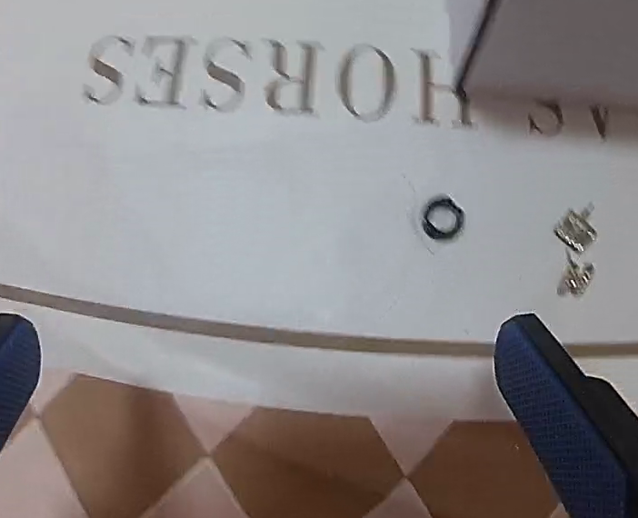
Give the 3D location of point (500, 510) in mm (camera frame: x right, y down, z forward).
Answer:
(58, 82, 160)

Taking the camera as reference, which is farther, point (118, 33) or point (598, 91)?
point (118, 33)

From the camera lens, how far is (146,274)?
0.574ft

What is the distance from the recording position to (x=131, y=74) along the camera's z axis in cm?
18.8

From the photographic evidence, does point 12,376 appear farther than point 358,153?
No

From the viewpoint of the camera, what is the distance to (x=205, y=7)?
0.631 feet

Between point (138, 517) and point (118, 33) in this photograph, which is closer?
point (138, 517)

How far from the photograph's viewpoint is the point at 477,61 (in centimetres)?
16.1

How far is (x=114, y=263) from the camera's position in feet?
0.577

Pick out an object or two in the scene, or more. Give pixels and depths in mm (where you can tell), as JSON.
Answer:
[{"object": "cloth-covered table", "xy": [188, 175], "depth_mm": 180}, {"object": "black ring", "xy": [443, 216]}]

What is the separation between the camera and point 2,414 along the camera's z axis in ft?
0.302

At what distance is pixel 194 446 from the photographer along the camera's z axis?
165mm

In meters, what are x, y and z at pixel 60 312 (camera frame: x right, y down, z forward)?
(-0.085, 0.020, 0.173)

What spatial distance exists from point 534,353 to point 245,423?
0.095 metres

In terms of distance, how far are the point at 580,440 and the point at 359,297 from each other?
0.317ft

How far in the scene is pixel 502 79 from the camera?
17.1 cm

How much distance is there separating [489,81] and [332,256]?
0.078m
